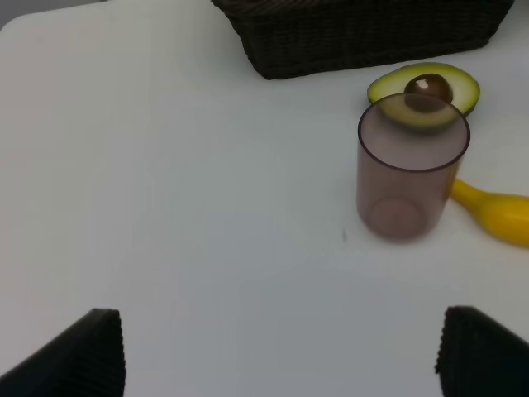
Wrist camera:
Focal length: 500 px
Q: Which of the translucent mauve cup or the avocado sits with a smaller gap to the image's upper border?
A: the avocado
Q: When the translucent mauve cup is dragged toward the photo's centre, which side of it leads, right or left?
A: left
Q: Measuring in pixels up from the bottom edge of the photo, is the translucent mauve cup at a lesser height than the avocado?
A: yes
